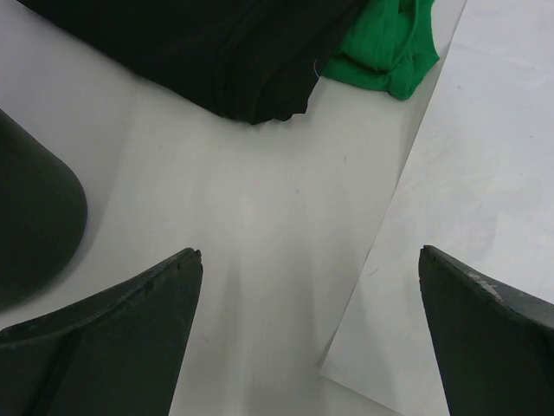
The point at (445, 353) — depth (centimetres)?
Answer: 11.3 centimetres
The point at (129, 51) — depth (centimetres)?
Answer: 25.8 centimetres
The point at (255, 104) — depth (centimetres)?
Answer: 22.3 centimetres
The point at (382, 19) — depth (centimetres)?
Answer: 24.7 centimetres
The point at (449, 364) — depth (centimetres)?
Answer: 11.0 centimetres
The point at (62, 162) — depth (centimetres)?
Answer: 22.9 centimetres
